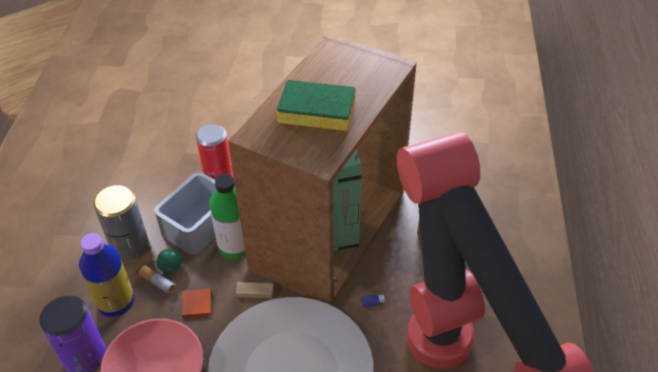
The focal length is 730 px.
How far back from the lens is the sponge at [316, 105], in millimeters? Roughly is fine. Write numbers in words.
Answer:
one thousand one millimetres
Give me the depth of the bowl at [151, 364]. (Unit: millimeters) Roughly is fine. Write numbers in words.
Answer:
one thousand ninety-six millimetres
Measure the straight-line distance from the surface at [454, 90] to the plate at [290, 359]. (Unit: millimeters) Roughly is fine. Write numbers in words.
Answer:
six hundred ninety-nine millimetres
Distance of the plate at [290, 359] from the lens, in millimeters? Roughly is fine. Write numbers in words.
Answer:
one thousand one hundred millimetres
